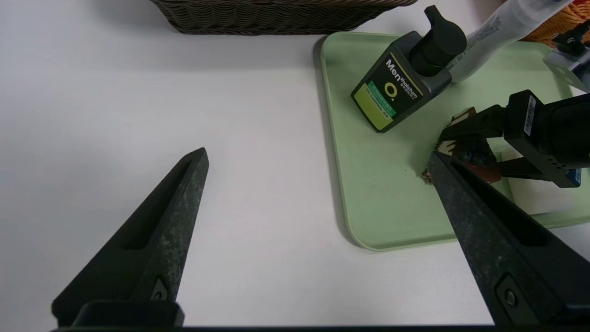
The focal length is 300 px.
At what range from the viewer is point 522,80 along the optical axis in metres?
0.435

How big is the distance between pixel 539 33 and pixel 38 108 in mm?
634

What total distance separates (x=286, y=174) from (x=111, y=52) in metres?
0.230

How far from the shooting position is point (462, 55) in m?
0.361

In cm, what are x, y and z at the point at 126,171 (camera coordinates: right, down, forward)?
(-16.4, 0.3, 28.7)

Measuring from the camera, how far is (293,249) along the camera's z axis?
0.301m

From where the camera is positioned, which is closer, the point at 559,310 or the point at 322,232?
the point at 559,310

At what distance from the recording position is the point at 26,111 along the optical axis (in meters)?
0.283

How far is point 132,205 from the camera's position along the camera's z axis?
0.280 metres

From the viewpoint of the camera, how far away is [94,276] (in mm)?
65

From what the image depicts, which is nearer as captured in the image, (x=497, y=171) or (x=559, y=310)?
(x=559, y=310)

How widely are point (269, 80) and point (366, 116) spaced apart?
0.123 m

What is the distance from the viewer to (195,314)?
0.875ft

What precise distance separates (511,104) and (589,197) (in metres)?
0.258

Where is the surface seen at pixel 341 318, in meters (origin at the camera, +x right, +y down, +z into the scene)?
(0.047, 0.149, 0.292)

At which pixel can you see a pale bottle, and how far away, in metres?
[493,41], 0.325 metres

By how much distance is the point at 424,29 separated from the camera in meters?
0.424

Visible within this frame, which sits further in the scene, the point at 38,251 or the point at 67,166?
the point at 67,166
